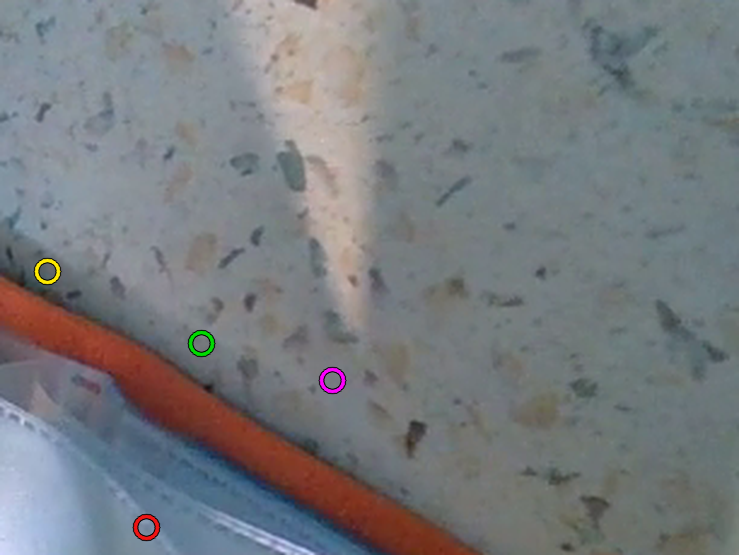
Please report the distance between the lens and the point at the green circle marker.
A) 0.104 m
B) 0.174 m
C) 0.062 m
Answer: A
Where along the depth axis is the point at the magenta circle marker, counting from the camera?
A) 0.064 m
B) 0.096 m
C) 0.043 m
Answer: B
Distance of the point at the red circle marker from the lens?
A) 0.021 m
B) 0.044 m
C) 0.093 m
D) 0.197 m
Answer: C
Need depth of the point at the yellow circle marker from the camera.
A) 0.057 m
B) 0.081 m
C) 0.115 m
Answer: C
